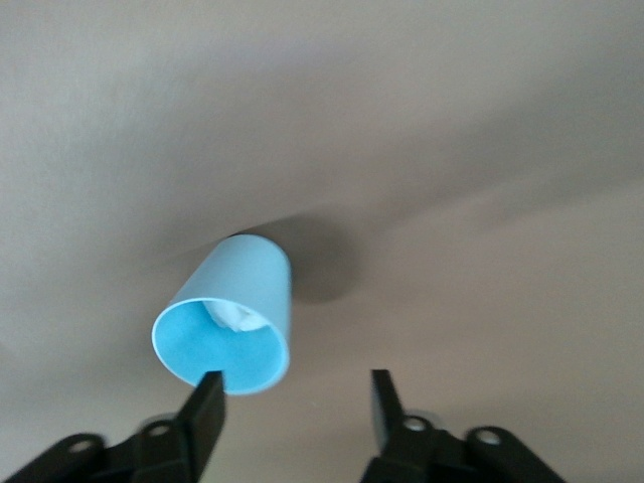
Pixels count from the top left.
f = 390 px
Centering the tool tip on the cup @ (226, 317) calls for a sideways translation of 5.3 centimetres left.
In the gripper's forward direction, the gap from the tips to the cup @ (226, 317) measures 9.6 centimetres.
